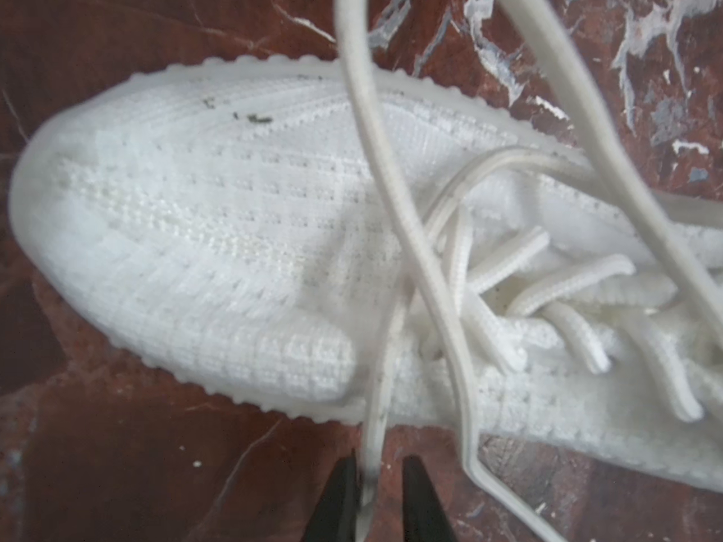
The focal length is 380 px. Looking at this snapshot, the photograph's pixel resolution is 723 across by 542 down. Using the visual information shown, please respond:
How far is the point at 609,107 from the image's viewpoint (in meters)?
0.13

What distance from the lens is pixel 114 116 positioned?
3.32 inches

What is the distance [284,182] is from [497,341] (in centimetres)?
5.7

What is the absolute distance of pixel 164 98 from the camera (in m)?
0.09

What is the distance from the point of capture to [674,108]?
136 mm

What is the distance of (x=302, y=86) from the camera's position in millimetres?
91

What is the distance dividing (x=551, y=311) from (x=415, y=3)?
0.339ft

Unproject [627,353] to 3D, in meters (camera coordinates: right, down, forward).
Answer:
(0.052, 0.015, 0.072)

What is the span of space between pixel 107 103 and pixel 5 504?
0.11m

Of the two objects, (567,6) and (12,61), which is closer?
(12,61)

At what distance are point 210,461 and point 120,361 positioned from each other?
0.04m

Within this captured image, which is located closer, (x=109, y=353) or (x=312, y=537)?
(x=312, y=537)

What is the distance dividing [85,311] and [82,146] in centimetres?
3.3

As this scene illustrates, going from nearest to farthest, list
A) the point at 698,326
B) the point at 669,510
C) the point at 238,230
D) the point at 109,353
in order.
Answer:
the point at 698,326 → the point at 238,230 → the point at 109,353 → the point at 669,510

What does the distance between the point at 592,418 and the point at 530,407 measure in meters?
0.02

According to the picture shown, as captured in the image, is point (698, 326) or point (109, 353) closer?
point (698, 326)

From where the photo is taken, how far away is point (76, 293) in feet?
0.27

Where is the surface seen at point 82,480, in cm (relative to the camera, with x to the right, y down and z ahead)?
(-7.9, 5.6, 11.3)

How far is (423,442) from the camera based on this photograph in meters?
0.13

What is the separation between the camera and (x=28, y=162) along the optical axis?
0.264ft

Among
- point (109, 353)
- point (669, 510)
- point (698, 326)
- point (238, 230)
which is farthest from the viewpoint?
point (669, 510)

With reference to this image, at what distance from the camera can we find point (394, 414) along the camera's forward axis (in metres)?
0.09

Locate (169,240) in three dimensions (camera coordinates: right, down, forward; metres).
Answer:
(-0.044, -0.007, 0.089)
